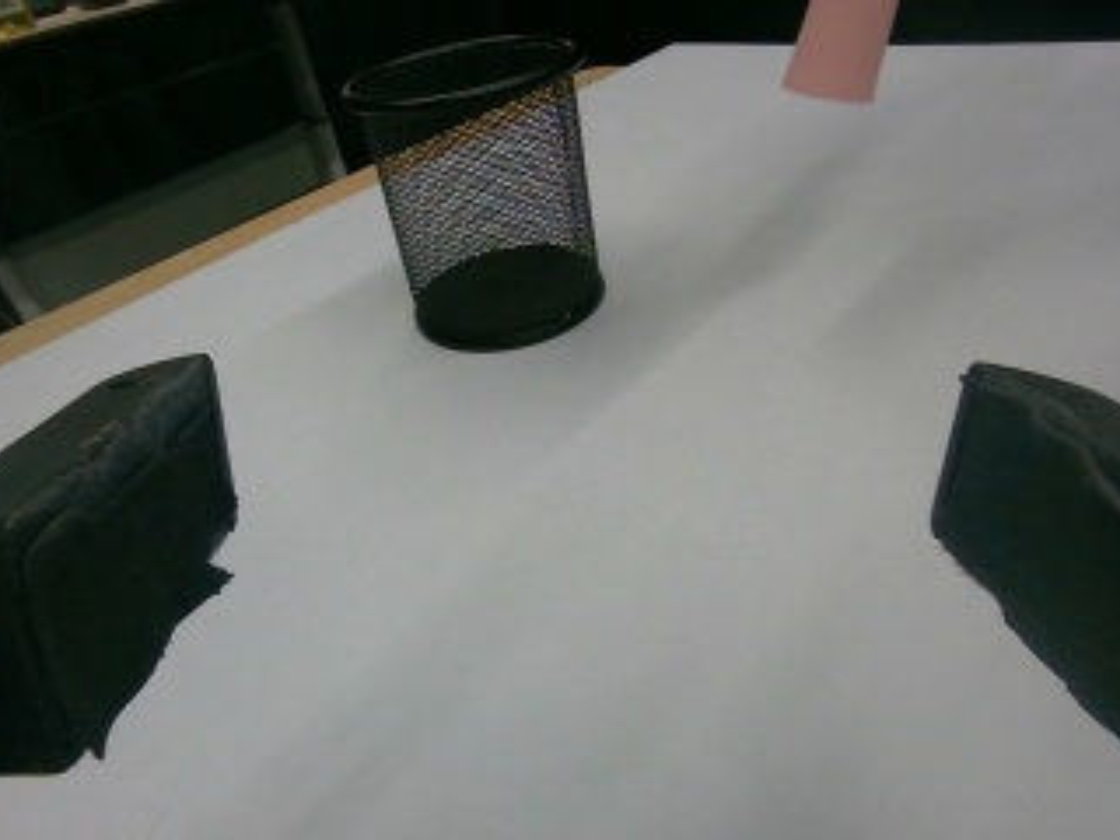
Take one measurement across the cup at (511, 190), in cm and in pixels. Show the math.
Real size ≈ 7.5 cm
Endpoints: (391, 211), (587, 178)
Size in pixels = √((587 − 391)² + (211 − 178)²) = 199 px
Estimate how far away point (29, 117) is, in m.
1.51
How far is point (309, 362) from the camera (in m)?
0.32
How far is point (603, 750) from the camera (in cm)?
16.4
